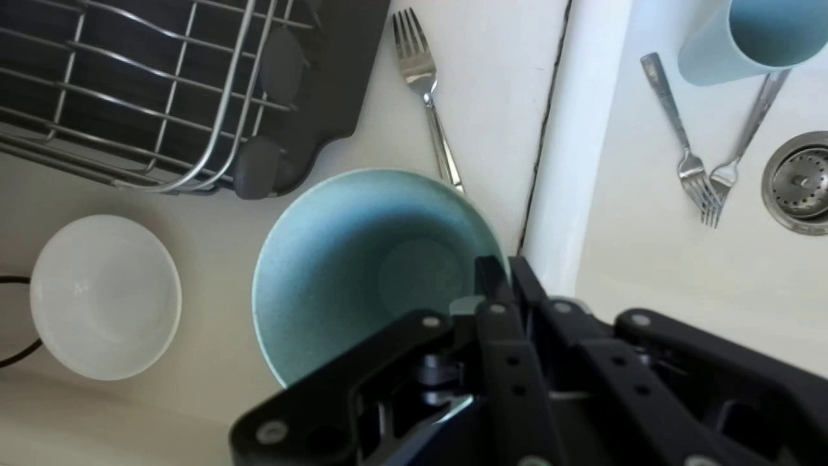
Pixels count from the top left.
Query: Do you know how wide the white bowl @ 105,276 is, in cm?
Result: About 13.1 cm across.
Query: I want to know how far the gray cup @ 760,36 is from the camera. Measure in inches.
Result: The gray cup @ 760,36 sits about 18.7 in away.
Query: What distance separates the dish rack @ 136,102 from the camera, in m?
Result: That's 0.363 m.
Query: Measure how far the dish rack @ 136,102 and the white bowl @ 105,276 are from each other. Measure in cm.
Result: Around 15.7 cm.
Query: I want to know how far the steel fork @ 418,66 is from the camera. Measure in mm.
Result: Around 371 mm.
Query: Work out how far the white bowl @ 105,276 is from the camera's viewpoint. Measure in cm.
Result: 41.4 cm, roughly.
